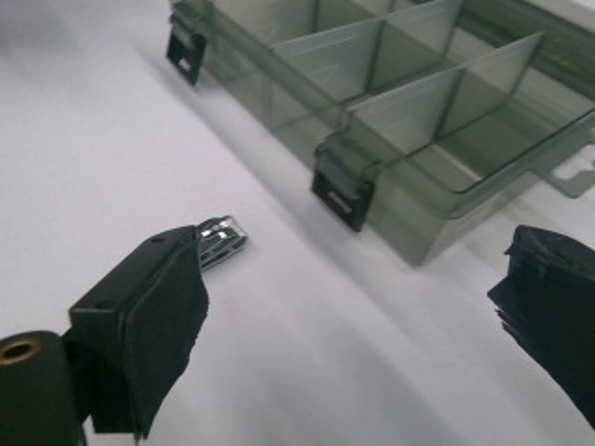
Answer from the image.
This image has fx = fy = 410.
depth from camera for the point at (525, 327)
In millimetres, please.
83 millimetres

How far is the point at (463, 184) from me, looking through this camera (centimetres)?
17.7 centimetres

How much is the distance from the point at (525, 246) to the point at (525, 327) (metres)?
0.017 metres

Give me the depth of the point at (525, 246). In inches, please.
3.2 inches

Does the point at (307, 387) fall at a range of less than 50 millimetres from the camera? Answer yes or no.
No

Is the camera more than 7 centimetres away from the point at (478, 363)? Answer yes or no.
Yes

